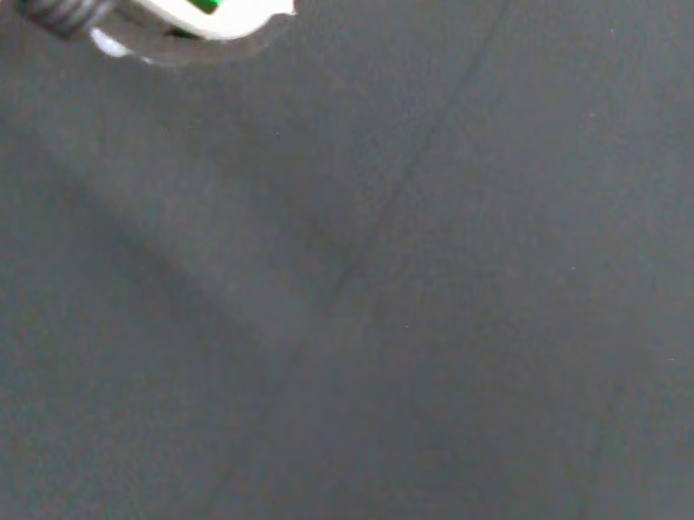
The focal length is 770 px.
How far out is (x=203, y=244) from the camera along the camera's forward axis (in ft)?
1.075

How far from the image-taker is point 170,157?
0.324 metres

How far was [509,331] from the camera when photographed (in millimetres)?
442

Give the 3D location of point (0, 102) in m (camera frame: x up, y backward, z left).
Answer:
(0.057, -0.285, 0.125)

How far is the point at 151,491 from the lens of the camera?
30.0 cm

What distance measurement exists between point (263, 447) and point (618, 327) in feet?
0.921

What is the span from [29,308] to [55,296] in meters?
0.010

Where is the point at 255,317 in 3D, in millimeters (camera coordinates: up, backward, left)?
(-25, -339, 40)

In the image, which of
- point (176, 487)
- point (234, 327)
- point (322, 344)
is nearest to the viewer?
point (176, 487)

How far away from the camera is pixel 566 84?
0.509 m

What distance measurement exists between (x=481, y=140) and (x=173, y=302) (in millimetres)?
217

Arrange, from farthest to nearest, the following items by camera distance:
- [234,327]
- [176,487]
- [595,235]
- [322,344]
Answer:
[595,235], [322,344], [234,327], [176,487]

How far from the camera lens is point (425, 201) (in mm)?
414

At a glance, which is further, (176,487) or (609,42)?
(609,42)

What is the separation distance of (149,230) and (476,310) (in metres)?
0.194

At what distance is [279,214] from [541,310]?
19.0 centimetres

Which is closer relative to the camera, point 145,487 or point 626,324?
point 145,487

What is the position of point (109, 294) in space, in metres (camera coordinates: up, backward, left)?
(-0.013, -0.300, 0.091)

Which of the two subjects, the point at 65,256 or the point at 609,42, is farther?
the point at 609,42

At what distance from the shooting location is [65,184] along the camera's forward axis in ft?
0.969

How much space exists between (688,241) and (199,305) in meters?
0.409

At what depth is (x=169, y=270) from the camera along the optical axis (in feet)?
1.038

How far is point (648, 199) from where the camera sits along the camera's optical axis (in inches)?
21.78
